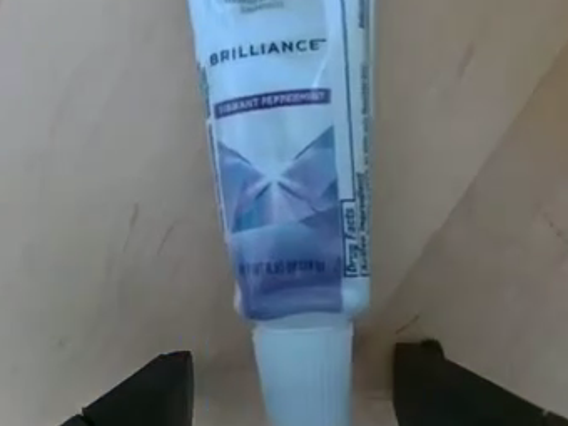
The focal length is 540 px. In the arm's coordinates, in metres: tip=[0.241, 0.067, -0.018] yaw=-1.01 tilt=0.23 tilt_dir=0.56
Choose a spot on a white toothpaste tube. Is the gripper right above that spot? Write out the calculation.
White toothpaste tube: at (281, 162)
Going straight down, the gripper lands at: (289, 362)
Offset right in the picture: about -0.004 m
Offset up in the picture: about 0.037 m
Picture right, in the arm's axes = (cos(yaw), sin(yaw)) = (cos(-1.01), sin(-1.01)) = (0.532, -0.847)
Picture up, in the arm's axes = (-sin(yaw), cos(yaw)) = (0.847, 0.532)
Move = offset right * picture right + offset up * picture up = -0.004 * (0.532, -0.847) + 0.037 * (0.847, 0.532) = (0.029, 0.023) m
New position = tip + move = (0.241, 0.067) + (0.029, 0.023) = (0.270, 0.090) m
Distance to move = sqrt(0.029^2 + 0.023^2) = 0.037 m
Lined up (within 0.02 m)? 0.037 >= 0.02, so no
